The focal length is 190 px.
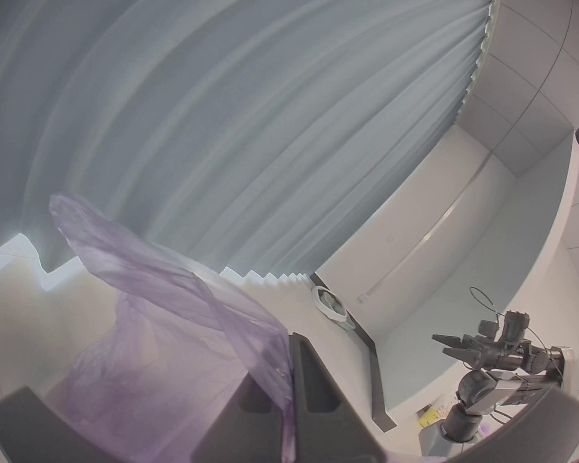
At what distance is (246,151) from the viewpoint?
516 millimetres

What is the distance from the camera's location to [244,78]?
0.345 metres

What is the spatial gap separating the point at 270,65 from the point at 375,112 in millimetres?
529

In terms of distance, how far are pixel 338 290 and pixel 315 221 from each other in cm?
120.1

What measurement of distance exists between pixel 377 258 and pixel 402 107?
1.519 m

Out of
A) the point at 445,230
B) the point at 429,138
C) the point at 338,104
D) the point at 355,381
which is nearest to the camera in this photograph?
the point at 338,104

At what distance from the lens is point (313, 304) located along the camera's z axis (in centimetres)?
154.6

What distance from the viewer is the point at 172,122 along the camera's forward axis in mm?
340

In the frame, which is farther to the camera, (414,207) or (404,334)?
(414,207)

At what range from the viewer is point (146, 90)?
209 mm

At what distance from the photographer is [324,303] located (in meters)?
1.671

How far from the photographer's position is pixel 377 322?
1.794 meters

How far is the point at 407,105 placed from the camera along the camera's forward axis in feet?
2.535

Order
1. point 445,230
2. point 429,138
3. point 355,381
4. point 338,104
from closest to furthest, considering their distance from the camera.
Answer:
point 338,104, point 355,381, point 429,138, point 445,230

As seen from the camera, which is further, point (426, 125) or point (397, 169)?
point (397, 169)

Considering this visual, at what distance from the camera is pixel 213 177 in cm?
51.9

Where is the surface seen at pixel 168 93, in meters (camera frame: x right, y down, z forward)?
(-0.221, -0.260, 0.268)

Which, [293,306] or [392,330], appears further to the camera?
[392,330]

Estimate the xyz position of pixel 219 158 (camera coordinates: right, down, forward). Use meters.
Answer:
(-0.198, -0.210, 0.502)

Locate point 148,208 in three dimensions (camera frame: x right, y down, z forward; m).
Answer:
(-0.337, -0.058, 0.390)

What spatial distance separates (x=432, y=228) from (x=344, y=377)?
1.722 metres

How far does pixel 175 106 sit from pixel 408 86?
3.038 ft

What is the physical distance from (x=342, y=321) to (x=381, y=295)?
1.910ft
